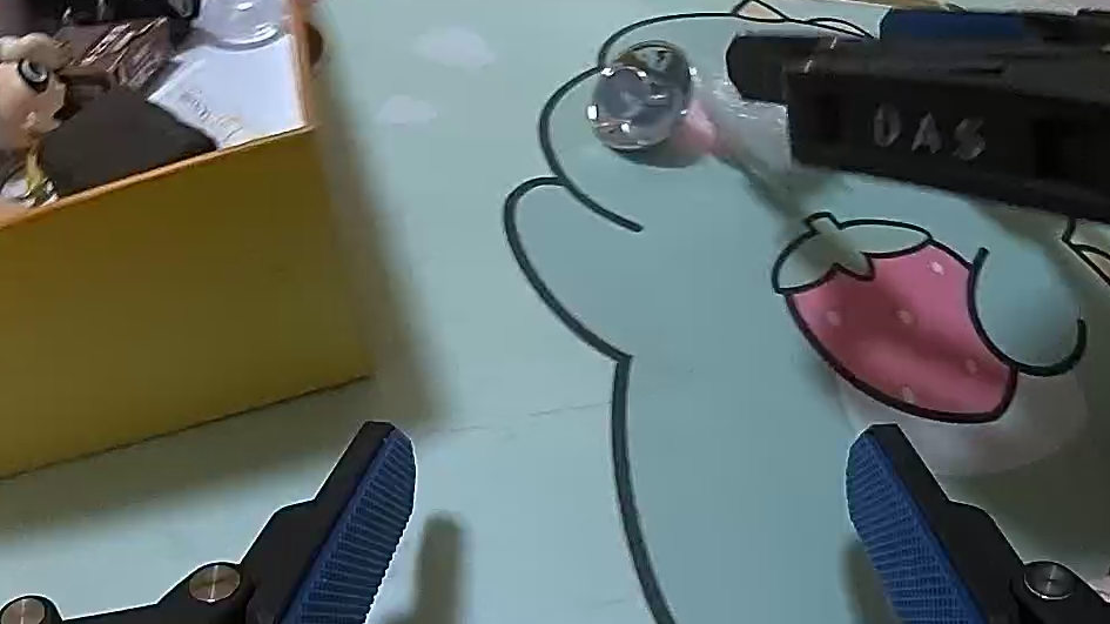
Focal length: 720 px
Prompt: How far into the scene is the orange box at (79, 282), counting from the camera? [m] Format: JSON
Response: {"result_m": 0.096}

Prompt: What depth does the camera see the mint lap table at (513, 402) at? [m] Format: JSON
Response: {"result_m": 0.151}

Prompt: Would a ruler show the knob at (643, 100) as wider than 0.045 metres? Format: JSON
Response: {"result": false}

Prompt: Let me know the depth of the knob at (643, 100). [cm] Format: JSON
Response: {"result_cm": 20.6}

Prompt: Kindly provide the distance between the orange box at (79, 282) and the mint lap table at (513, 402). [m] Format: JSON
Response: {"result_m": 0.092}

